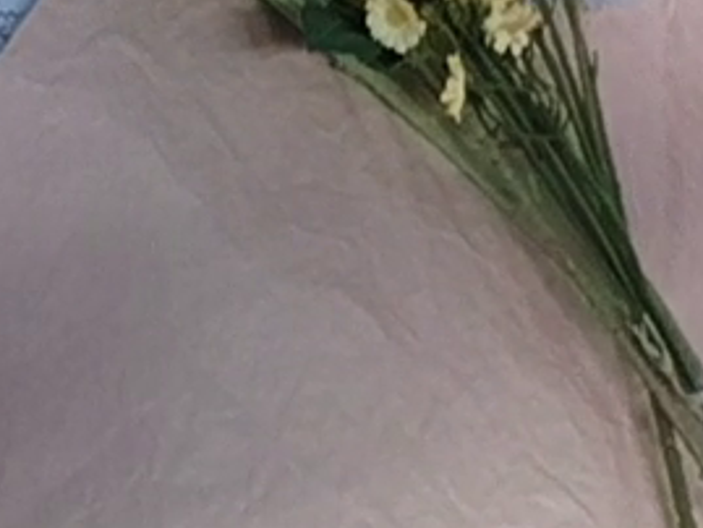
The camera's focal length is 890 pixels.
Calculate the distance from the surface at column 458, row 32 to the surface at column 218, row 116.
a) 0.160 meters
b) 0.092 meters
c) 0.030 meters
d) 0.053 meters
b)
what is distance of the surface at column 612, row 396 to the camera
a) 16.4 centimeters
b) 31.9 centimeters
b)
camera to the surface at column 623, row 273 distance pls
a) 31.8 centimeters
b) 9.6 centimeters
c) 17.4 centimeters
a)
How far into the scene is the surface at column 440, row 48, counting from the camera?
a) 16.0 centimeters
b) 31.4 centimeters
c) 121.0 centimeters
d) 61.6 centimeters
b)
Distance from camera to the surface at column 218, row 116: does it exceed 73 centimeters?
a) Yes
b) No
b)
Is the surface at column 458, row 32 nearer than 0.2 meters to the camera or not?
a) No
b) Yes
a)
